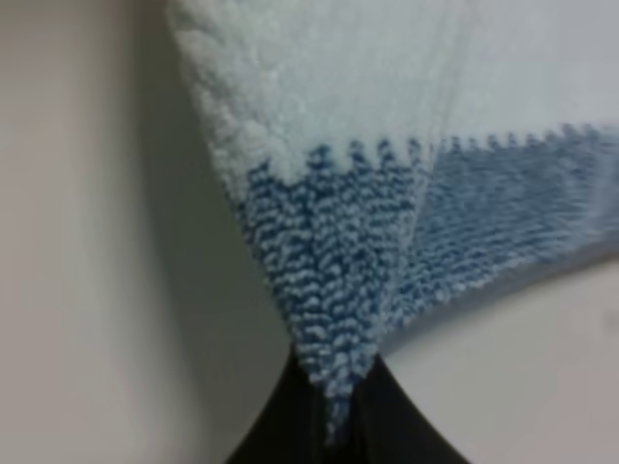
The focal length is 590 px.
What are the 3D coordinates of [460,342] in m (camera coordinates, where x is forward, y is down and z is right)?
(0.232, 0.043, 0.059)

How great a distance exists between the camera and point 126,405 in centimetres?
20.1

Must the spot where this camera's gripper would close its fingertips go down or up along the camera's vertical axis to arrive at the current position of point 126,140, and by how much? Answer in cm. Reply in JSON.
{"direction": "up", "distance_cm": 5.9}

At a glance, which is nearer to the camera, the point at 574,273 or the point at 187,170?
the point at 187,170

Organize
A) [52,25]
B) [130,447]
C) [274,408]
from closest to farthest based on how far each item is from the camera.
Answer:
1. [274,408]
2. [52,25]
3. [130,447]

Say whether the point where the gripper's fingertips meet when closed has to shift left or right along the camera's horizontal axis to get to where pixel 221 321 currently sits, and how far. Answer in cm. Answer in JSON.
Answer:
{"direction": "left", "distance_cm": 3.3}

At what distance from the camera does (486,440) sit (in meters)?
0.24

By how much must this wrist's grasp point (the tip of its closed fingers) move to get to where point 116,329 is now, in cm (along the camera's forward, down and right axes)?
(7.7, 0.2, -6.7)

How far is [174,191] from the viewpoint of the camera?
7.71 inches

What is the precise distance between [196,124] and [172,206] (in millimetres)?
28

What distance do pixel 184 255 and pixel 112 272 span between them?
0.91 inches

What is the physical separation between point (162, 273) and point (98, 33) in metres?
0.08

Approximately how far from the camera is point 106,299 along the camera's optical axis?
195 millimetres

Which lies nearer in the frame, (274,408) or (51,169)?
(274,408)

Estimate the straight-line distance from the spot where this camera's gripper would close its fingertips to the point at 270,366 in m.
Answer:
0.10

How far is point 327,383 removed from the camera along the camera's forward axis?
98mm

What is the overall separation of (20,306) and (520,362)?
0.613ft

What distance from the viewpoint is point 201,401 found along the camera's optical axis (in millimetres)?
208

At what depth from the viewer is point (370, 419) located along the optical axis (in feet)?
0.28

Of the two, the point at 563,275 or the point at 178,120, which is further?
the point at 563,275

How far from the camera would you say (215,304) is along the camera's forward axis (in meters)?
0.20

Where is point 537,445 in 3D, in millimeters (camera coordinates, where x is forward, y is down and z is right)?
(249, 89, 95)

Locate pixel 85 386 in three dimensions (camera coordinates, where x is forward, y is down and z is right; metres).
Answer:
(0.197, 0.051, -0.074)

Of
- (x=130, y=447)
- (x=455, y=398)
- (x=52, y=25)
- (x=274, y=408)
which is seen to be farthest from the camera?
(x=455, y=398)

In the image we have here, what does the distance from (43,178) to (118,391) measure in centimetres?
7.4

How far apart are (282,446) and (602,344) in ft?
0.70

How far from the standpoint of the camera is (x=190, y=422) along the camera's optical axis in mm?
208
